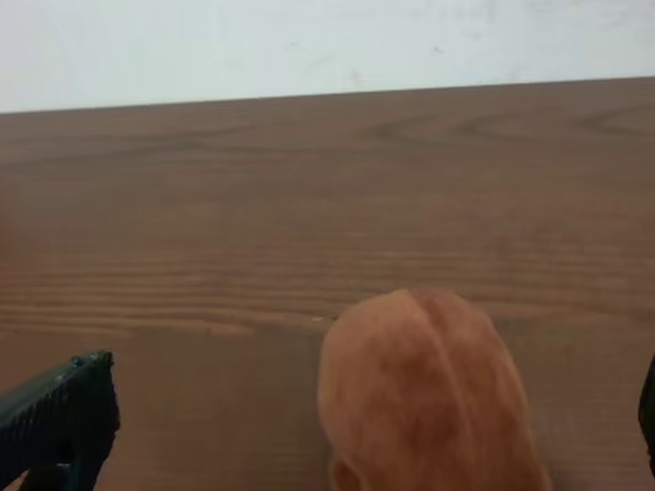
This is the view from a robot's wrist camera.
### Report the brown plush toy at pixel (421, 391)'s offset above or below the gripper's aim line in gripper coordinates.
79 millimetres down

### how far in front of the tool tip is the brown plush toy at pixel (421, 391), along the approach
73 millimetres

